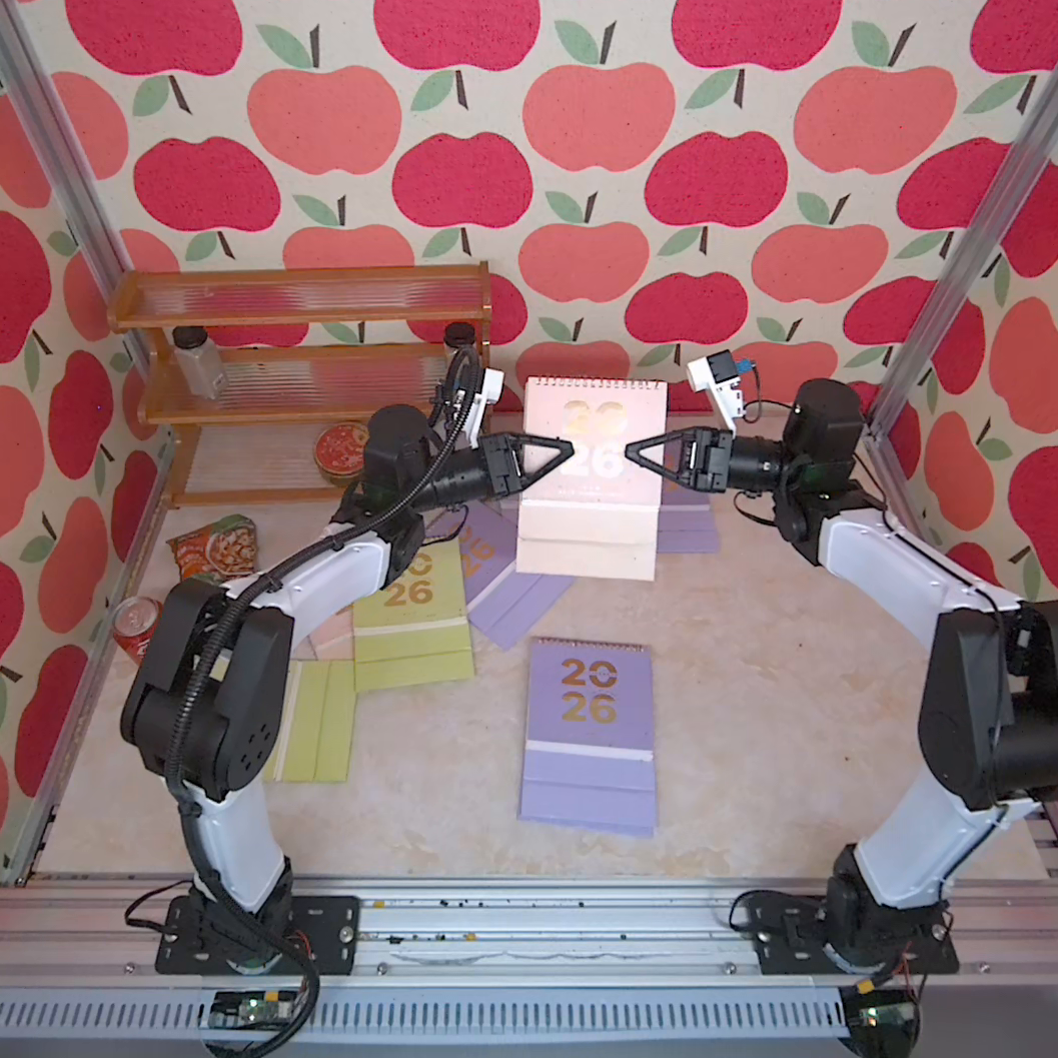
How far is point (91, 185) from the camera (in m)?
0.95
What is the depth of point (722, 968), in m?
0.75
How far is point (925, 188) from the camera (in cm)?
96.7
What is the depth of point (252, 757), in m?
0.51
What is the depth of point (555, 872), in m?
0.80
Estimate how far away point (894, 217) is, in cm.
100.6
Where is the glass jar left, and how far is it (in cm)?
(199, 355), 98.4 cm
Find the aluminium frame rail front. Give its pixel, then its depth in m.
(627, 972), 0.744 m
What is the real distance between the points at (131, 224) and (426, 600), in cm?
65.0
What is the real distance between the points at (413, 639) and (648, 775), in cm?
33.5
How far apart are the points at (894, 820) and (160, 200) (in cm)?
108.3
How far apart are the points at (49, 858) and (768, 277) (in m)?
1.18
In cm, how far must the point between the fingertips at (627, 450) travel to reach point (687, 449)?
6.4
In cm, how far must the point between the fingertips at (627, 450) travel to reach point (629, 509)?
6.4
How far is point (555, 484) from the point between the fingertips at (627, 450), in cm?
8.7
